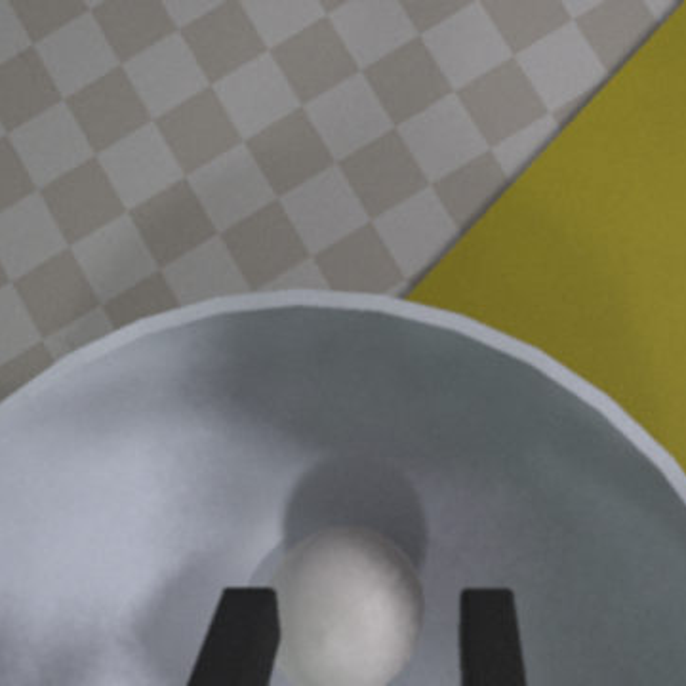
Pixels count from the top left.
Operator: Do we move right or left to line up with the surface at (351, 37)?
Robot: left
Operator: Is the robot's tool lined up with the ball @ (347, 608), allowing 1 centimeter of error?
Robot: no
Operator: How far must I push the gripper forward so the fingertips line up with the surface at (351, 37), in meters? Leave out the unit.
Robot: 0.14
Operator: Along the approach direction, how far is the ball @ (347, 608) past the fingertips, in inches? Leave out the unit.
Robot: 1
